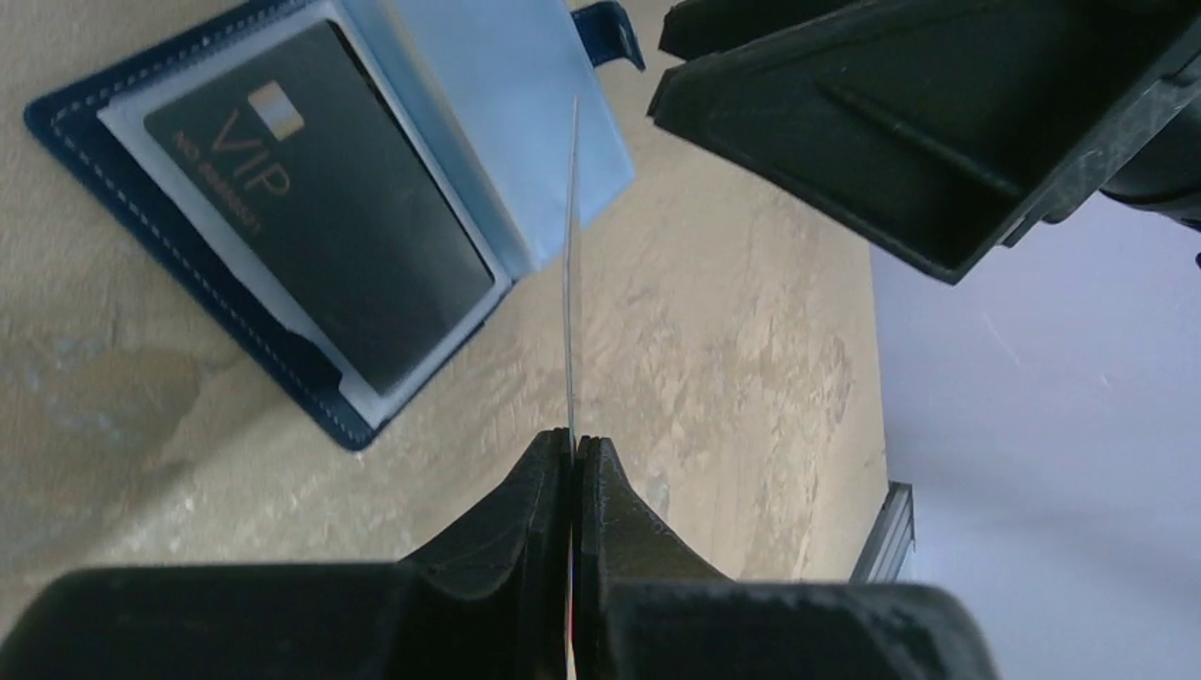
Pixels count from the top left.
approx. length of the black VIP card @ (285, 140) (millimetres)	84
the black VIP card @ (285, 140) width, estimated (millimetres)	51
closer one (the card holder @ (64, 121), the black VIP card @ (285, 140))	card holder
